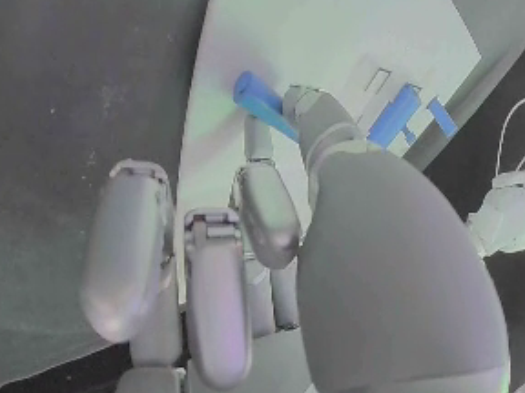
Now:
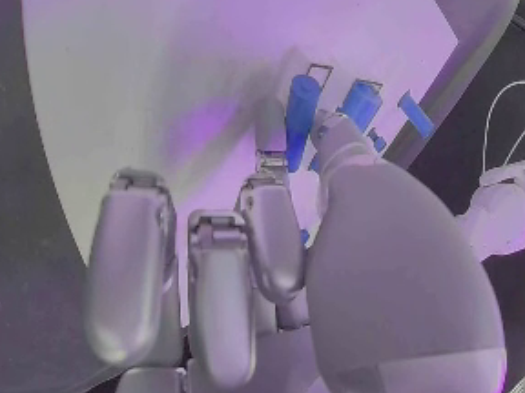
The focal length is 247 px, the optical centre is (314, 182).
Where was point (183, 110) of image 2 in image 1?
[292, 88]
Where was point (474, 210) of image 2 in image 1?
[486, 208]
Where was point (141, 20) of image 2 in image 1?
[287, 22]
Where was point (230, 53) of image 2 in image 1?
[330, 54]
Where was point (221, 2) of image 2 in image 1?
[334, 20]
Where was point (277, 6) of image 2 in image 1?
[364, 26]
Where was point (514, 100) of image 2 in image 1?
out of view
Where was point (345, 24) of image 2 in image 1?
[401, 41]
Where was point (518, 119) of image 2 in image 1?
out of view
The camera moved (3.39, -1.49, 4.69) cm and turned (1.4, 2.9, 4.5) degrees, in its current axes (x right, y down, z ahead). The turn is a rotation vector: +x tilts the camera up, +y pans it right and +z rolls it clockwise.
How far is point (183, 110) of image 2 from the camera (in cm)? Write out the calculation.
Match in image 1: (292, 88)
Lens distortion: too large to triangulate
Depth ≈ 9.8 cm
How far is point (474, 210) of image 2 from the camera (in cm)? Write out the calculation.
Match in image 1: (486, 208)
Lens distortion: too large to triangulate
Depth ≈ 32.4 cm
